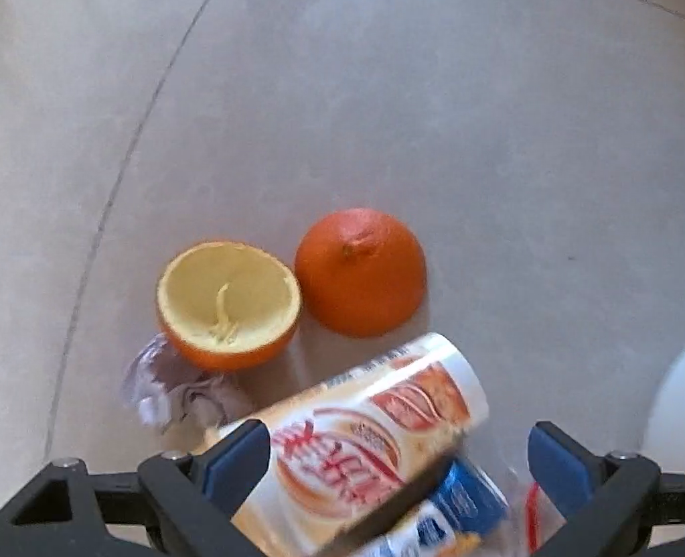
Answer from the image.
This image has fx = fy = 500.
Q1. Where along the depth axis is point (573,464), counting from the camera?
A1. Maybe 0.099 m.

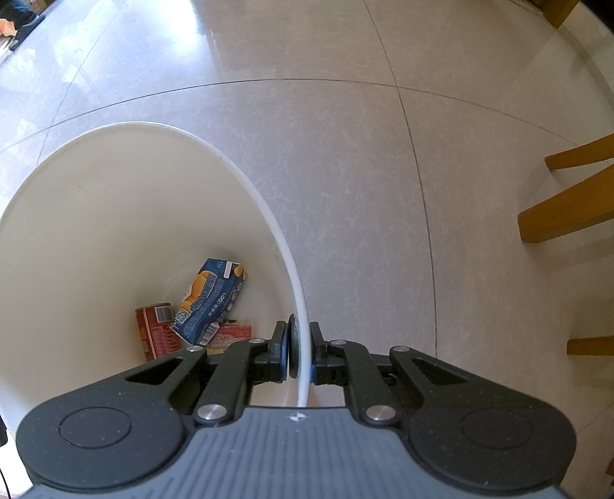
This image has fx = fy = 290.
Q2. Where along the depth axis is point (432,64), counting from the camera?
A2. Maybe 0.450 m.

